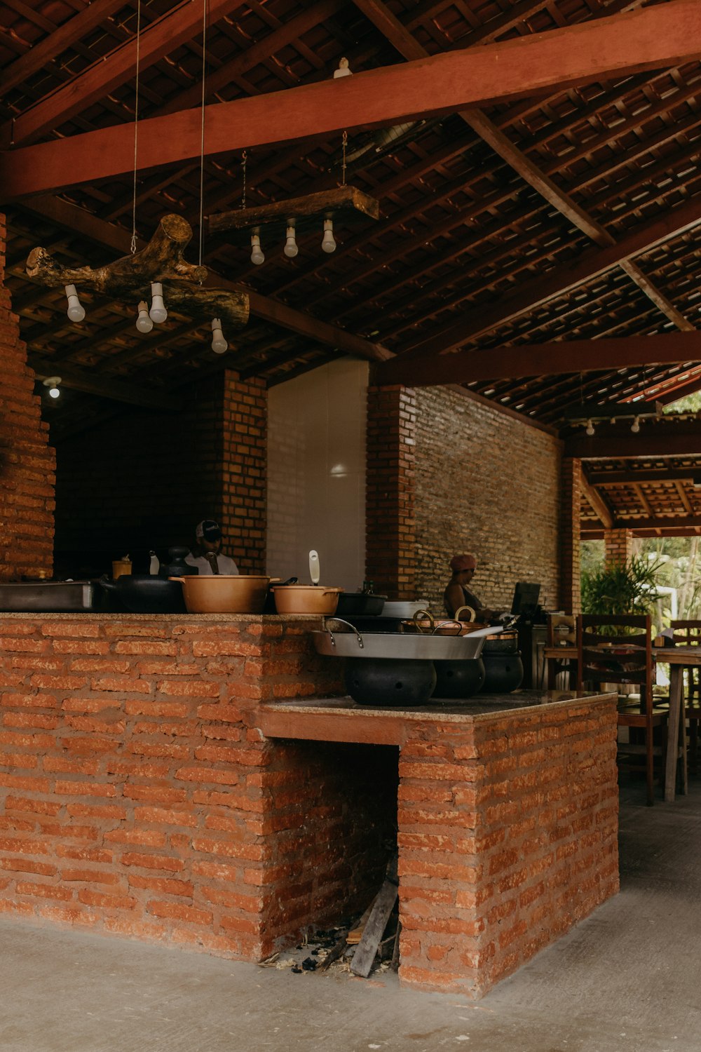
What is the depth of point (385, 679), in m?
3.365
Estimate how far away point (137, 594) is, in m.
3.797
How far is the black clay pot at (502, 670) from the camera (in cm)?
409.0
